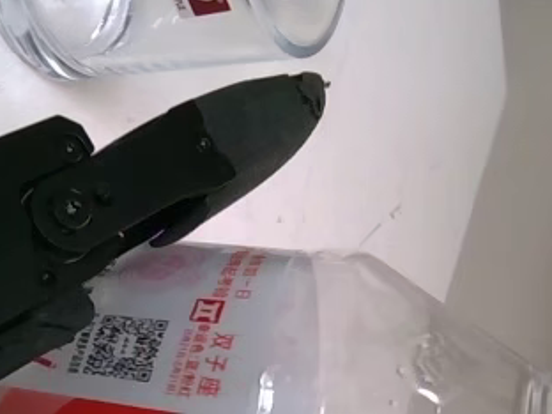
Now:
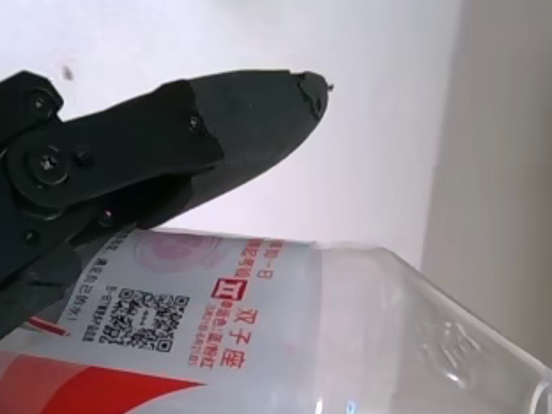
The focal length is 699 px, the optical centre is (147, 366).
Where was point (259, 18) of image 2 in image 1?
hidden
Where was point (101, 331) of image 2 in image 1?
moved
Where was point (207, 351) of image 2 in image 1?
moved
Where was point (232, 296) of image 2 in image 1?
moved
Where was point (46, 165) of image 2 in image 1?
moved
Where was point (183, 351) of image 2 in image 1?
moved
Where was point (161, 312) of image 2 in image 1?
moved
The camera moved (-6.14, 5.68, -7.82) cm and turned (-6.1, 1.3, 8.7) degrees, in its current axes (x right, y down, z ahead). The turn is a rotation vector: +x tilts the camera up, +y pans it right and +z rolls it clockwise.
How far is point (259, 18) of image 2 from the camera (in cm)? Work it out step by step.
Match in image 1: hidden, so can't triangulate
Estimated depth ≈ 35.5 cm
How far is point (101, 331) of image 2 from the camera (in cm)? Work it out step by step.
Match in image 1: it moved, so can't triangulate
Estimated depth ≈ 10.0 cm
